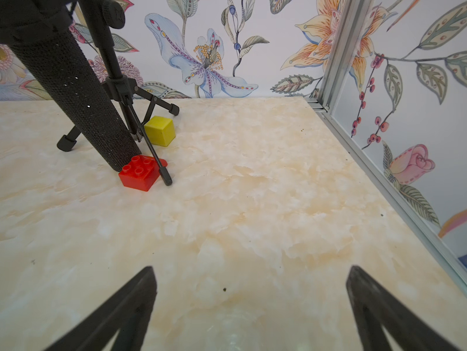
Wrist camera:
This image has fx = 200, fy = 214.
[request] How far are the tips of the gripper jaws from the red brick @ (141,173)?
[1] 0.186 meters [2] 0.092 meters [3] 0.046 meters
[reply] [1]
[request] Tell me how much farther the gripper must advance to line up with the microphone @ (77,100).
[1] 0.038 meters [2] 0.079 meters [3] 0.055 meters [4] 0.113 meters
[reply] [4]
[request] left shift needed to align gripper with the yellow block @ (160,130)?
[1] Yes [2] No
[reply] [1]
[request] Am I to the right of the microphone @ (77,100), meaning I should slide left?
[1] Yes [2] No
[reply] [1]
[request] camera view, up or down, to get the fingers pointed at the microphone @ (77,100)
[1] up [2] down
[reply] [1]
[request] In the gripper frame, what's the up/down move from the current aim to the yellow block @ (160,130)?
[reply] Up: 0.007 meters.
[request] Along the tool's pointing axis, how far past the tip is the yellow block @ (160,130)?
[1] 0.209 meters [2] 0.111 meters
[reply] [1]
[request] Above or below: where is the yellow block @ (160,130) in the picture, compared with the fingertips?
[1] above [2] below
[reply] [1]
